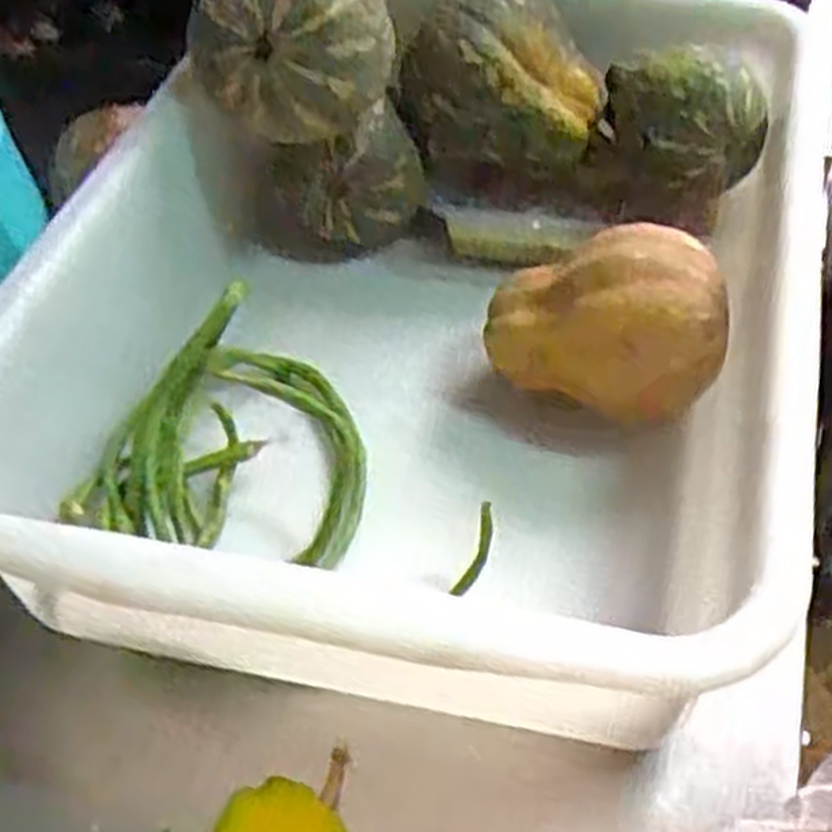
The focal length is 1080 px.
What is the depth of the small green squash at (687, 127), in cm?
63.0
